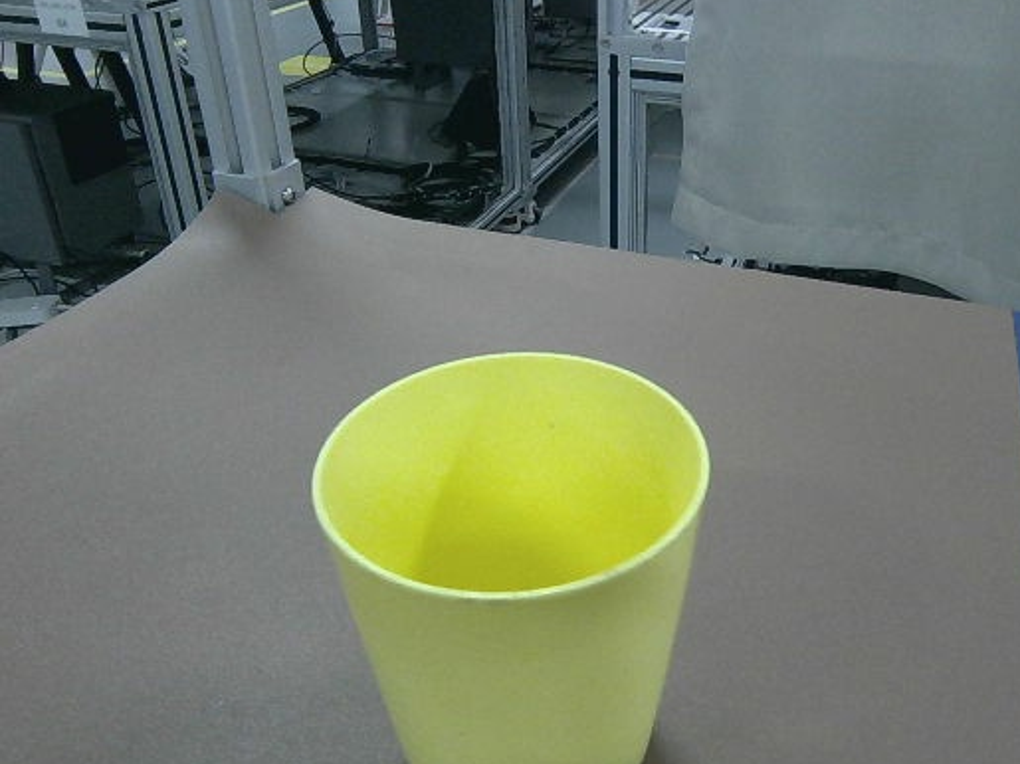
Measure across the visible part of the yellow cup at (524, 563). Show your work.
Physical span ~ 6.5 cm
Edges: (337, 563), (690, 563)
Span in the image = 690 - 337 = 353 px
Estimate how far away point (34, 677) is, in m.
0.248
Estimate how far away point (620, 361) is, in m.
0.392
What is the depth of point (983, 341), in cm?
40.4
